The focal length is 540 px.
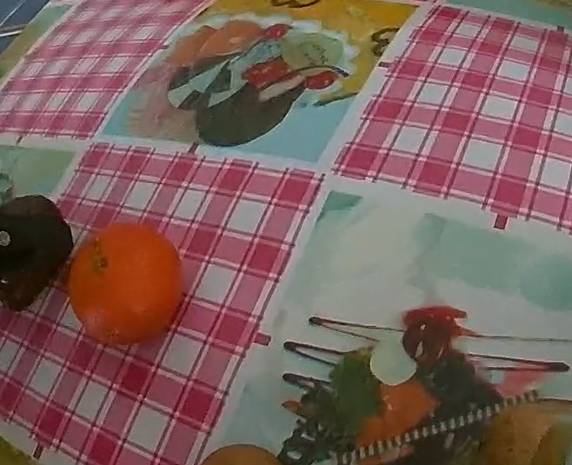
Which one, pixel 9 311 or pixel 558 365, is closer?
pixel 558 365

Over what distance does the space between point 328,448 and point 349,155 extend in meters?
0.102

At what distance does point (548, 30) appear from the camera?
21.5 centimetres

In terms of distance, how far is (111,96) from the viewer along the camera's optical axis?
0.837ft

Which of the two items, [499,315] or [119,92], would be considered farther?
[119,92]

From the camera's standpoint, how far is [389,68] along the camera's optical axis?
0.212 metres

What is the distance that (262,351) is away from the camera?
161 mm

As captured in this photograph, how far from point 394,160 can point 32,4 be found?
377 mm

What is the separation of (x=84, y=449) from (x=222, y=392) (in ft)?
0.175

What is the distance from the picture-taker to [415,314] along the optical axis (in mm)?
153

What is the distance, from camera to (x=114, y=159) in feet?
0.746

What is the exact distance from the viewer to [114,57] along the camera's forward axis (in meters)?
0.276

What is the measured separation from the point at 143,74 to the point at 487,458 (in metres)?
0.231

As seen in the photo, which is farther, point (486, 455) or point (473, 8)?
point (473, 8)

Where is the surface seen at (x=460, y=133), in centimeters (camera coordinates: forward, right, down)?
(18.3, 6.0, -3.7)

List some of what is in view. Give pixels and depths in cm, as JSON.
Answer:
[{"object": "mandarin", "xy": [124, 282], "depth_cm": 15.5}]

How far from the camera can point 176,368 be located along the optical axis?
166 mm

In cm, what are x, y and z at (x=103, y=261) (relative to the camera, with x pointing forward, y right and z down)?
(15.8, -5.6, 0.6)
